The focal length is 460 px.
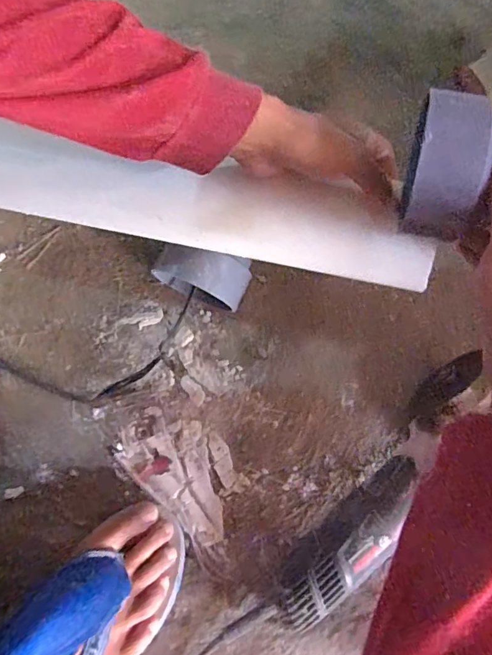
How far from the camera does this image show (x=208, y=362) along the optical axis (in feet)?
1.744

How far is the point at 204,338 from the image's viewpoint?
0.543 m

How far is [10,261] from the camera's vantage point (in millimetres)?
607

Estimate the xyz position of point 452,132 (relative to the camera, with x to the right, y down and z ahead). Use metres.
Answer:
(0.117, -0.110, 0.240)

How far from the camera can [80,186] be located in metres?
0.403

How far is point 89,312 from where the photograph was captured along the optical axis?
1.893 ft

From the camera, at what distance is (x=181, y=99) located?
0.266 meters

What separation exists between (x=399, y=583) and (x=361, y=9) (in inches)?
28.05

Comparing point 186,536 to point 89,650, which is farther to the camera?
point 186,536

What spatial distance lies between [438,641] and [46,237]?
1.910ft

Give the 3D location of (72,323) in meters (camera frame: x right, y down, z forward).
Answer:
(-0.202, -0.008, 0.577)

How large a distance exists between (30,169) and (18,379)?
0.248 m

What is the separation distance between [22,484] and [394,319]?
43.0cm

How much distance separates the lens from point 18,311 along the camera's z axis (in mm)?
590

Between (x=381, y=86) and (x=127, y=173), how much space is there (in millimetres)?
401

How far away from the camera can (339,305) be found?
514mm

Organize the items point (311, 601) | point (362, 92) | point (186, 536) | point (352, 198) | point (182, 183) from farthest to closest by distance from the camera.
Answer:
point (362, 92) → point (186, 536) → point (311, 601) → point (182, 183) → point (352, 198)

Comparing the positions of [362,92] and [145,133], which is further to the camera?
[362,92]

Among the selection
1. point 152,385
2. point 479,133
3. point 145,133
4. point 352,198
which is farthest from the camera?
point 152,385

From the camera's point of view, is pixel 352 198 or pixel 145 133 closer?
pixel 145 133

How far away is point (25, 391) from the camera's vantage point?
0.555m

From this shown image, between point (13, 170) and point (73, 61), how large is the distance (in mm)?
232

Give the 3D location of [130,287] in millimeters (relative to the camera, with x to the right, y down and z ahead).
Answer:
(-136, -51, 573)
